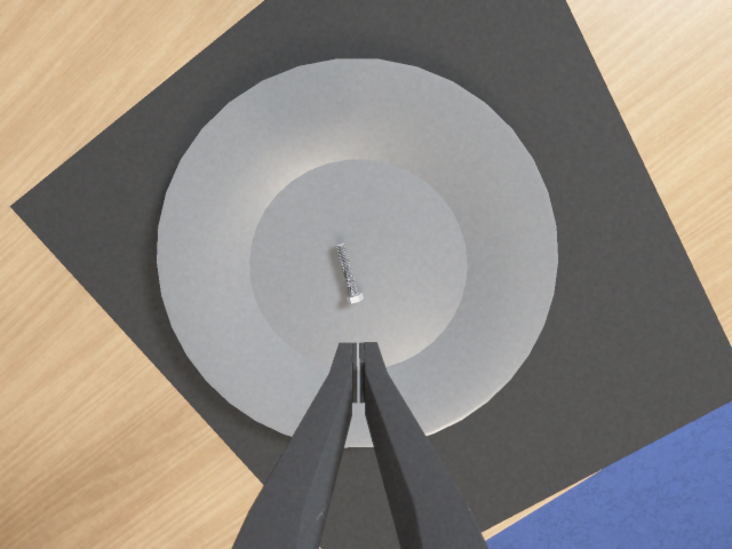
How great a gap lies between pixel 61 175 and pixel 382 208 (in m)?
0.200

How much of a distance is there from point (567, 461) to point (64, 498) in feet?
1.282

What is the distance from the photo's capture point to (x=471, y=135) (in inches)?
9.13

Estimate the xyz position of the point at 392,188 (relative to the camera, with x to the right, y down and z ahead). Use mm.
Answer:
(17, -54, 250)

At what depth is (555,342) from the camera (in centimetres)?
28.3

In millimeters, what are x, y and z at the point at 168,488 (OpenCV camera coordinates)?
(-153, 166, 312)

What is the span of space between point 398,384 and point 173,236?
0.175m

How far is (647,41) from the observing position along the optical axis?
23.4 cm

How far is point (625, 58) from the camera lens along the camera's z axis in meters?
0.236

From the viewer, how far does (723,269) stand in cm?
27.0

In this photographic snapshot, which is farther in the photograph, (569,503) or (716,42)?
(569,503)

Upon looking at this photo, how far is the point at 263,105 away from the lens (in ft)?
0.739

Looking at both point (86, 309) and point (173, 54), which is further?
point (86, 309)

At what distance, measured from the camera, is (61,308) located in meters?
0.273

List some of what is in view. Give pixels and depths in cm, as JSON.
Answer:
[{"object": "bolt", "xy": [348, 276], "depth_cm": 25.7}, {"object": "plate", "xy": [400, 222], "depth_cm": 25.5}]

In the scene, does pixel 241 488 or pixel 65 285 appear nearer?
pixel 65 285

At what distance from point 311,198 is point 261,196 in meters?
0.031

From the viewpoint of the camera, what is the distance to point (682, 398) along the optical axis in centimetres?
29.5
